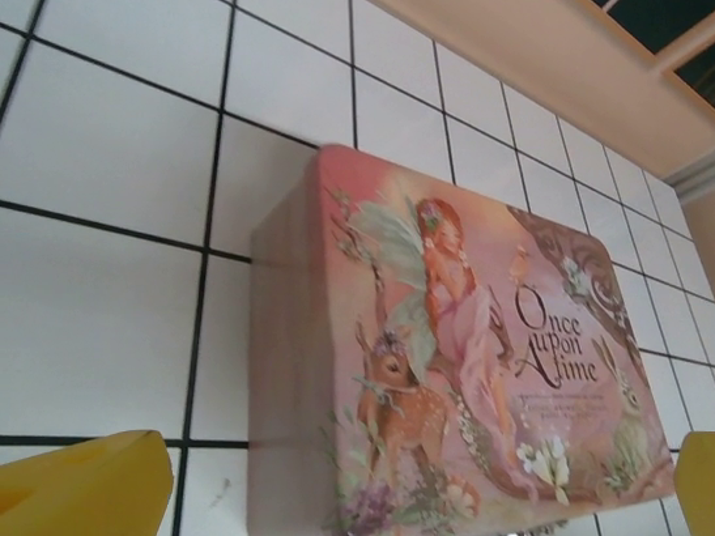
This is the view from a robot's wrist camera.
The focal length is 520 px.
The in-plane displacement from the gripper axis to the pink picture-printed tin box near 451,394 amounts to 1 cm to the right and 8 cm down.
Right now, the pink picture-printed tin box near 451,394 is 14 cm from the gripper tips.
